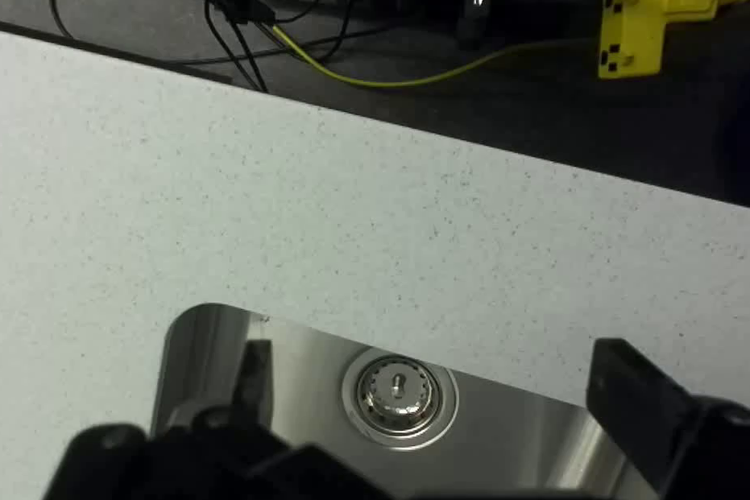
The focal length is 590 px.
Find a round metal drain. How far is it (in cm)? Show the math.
Location: (399, 395)
Edge pixels: (343, 386), (453, 417)
Apparent size = √((453 - 343)² + (417 - 386)²) = 114 px
Real size ≈ 11.6 cm
Depth = focal length · real size / apparent size = 590 · 11.6 / 114 = 60.0 cm
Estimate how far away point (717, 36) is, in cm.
118.0
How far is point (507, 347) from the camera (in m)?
0.41
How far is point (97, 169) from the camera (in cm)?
43.2
